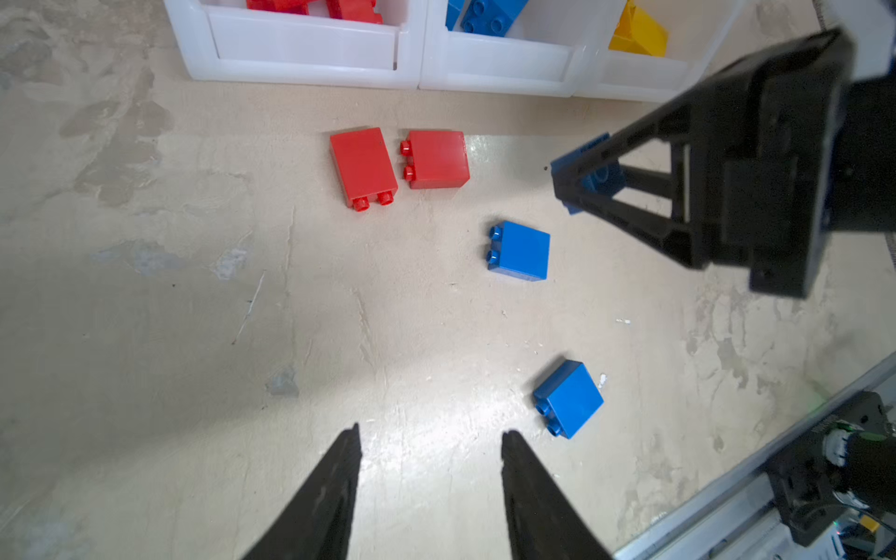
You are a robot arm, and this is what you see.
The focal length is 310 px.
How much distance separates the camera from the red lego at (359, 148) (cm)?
19 cm
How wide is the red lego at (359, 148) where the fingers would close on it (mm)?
32 mm
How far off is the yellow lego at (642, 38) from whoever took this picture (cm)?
25 cm
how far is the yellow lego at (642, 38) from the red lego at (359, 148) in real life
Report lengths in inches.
10 in
